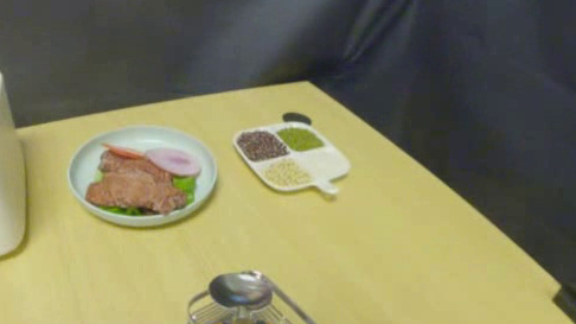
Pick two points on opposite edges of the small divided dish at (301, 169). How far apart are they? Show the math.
Real size ≈ 17.3 cm
Opposite edges: (238, 153), (347, 161)
Size in pixels = sqrt((347 - 238)^2 + (161 - 153)^2) = 109 px
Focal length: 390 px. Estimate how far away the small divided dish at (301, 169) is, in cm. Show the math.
Distance from the camera = focal length * real size / size in pixels = 390 * 17.3 / 109 = 61.9 cm
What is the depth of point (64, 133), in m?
0.58
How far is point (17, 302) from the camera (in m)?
0.33
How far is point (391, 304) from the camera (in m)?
0.40
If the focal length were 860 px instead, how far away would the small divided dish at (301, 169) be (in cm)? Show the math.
Distance from the camera = focal length * real size / size in pixels = 860 * 17.3 / 109 = 136.5 cm
